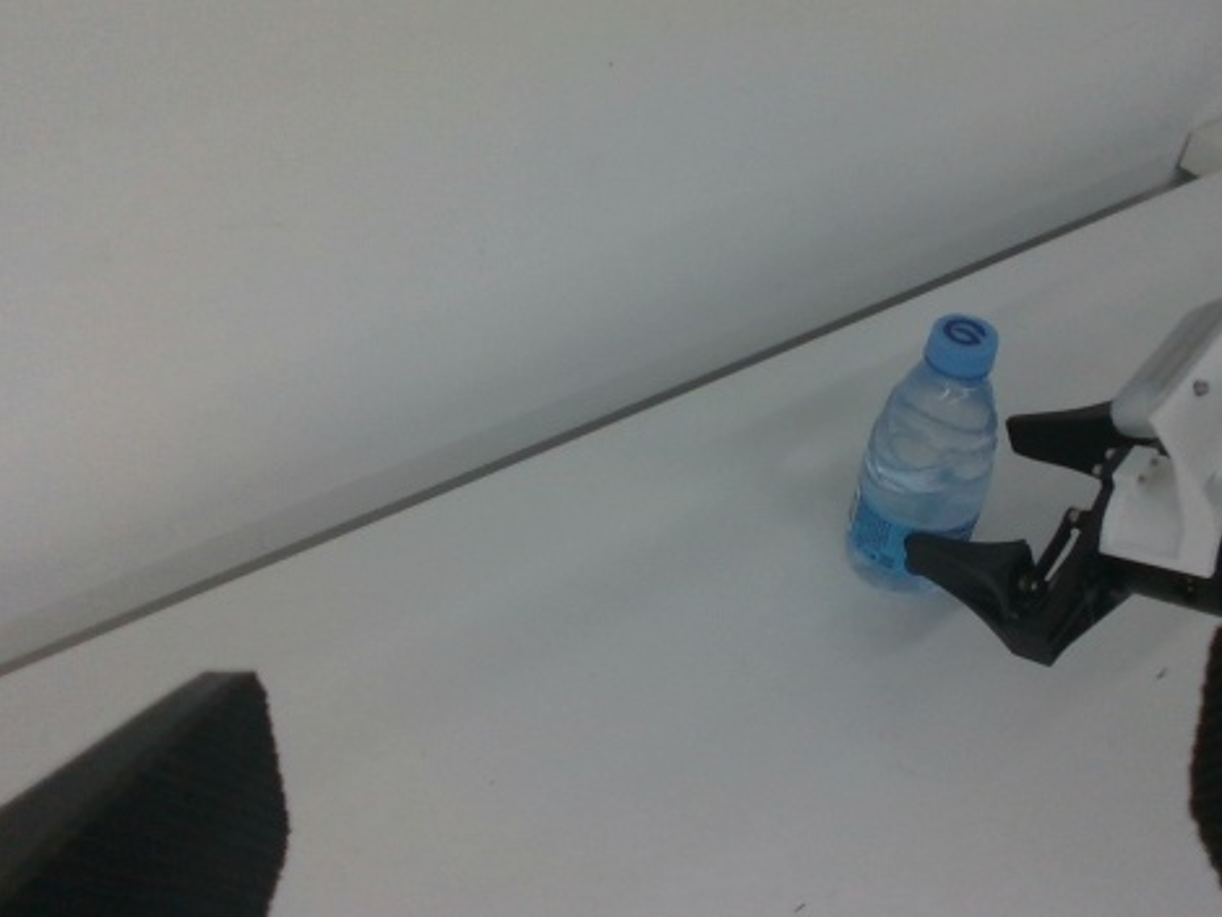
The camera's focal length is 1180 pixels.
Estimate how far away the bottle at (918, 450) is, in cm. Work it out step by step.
Real size: about 5.9 cm
Endpoints: (871, 439), (990, 467)
Apparent size = sqrt((990 - 871)^2 + (467 - 439)^2) = 122 px
Distance = focal length * real size / apparent size = 1180 * 5.9 / 122 = 57.1 cm
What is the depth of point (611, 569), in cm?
64.3
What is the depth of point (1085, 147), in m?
0.91
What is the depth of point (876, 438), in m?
0.59
